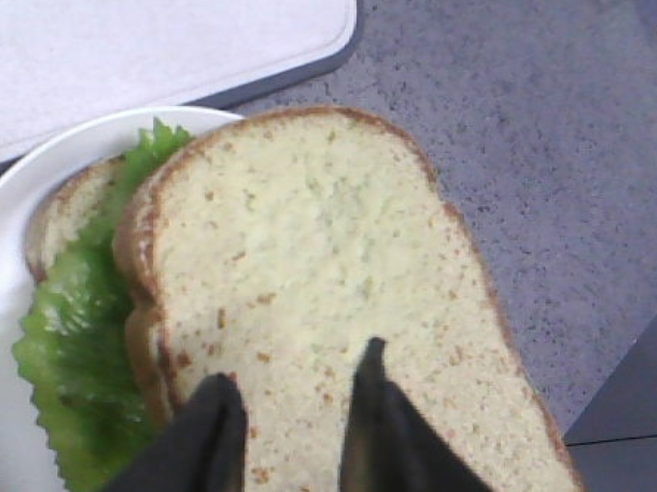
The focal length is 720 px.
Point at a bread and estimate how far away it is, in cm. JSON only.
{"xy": [68, 208], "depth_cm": 20.3}
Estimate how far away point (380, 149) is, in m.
0.220
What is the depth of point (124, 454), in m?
0.188
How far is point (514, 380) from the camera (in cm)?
22.5
